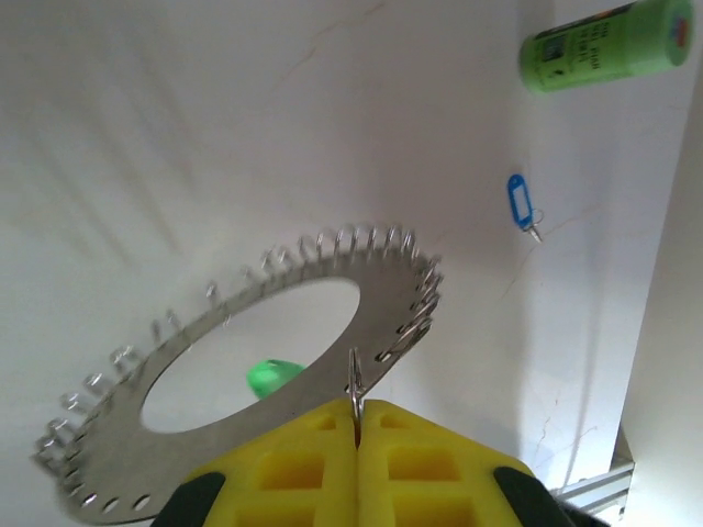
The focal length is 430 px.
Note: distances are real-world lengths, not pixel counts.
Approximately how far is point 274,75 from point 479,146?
0.182 m

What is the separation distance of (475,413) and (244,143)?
1.021ft

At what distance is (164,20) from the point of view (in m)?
0.210

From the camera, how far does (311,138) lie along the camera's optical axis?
264mm

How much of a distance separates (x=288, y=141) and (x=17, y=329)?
16.6 centimetres

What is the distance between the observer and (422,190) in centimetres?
32.2

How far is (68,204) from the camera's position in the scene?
0.199 metres

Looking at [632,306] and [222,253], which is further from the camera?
[632,306]

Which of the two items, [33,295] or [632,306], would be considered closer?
[33,295]

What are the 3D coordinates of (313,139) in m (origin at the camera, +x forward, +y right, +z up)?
(0.265, -0.024, 0.076)

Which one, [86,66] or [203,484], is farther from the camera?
[86,66]

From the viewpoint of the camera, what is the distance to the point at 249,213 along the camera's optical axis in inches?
9.81

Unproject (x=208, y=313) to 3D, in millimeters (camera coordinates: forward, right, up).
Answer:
(238, -80, -28)

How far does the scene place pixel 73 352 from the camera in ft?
0.682

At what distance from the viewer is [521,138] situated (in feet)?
1.243

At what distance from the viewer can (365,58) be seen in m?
0.278

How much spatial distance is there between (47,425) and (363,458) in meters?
0.204

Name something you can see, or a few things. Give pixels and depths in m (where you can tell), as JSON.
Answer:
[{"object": "keyring", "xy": [385, 296]}, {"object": "small blue-headed key", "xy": [517, 201], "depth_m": 0.384}]
